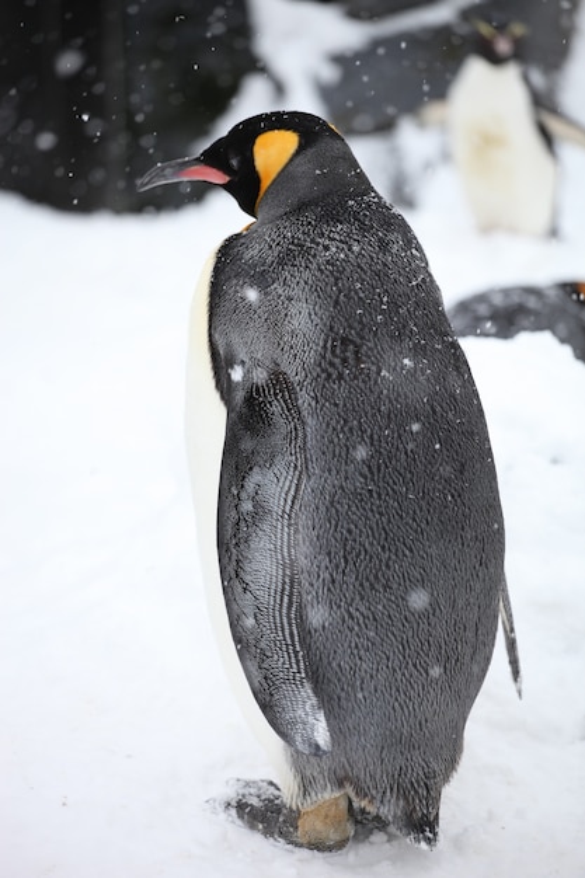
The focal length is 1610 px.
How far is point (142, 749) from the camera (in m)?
2.000
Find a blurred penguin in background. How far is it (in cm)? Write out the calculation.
Location: (500, 136)
Edges: (480, 21), (516, 232)
Size in pixels = √((516 - 480)² + (232 - 21)²) = 214 px
Real size ≈ 52.5 cm
Depth = focal length × real size / size in pixels = 1610 × 52.5 / 214 = 395.0 cm
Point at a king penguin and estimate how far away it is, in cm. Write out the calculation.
Location: (335, 488)
Edges: (291, 112), (380, 825)
Size in pixels = √((380 - 291)² + (825 - 112)²) = 719 px
Real size ≈ 75.9 cm
Depth = focal length × real size / size in pixels = 1610 × 75.9 / 719 = 170.0 cm
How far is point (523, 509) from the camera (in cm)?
246.5
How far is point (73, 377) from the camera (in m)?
2.952
